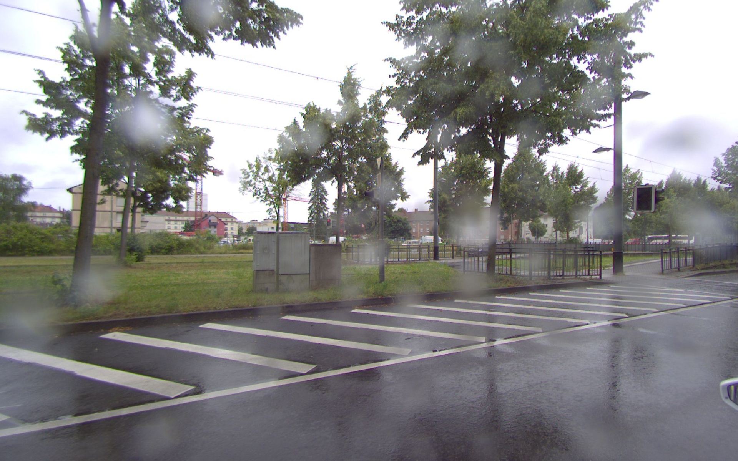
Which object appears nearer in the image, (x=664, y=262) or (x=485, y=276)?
(x=485, y=276)

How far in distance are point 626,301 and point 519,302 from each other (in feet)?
8.30

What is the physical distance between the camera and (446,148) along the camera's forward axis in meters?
10.7

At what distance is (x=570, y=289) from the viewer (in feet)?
33.1

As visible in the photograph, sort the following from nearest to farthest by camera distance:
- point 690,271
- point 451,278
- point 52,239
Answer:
point 451,278, point 690,271, point 52,239

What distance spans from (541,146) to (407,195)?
76.0ft

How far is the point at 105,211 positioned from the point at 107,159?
165 feet

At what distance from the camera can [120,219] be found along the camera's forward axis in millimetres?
15978

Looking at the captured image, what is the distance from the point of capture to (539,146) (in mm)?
12668

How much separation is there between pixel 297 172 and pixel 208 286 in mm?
11130

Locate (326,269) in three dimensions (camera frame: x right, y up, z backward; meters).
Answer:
(-1.15, -0.88, -9.50)

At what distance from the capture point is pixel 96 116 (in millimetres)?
6791

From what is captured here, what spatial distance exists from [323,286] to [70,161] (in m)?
12.7

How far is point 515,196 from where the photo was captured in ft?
143

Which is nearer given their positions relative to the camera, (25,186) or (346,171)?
(346,171)

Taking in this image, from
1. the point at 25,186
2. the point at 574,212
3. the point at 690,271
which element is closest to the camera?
the point at 690,271

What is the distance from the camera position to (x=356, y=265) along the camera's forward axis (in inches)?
656

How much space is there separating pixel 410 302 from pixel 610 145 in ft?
39.2

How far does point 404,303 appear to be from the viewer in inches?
307

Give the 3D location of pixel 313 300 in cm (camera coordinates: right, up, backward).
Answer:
(-113, -125, -732)

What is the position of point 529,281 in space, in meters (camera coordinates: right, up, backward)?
(4.44, -1.30, -10.67)

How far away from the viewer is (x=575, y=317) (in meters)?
6.83

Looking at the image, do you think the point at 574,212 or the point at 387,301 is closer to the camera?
the point at 387,301
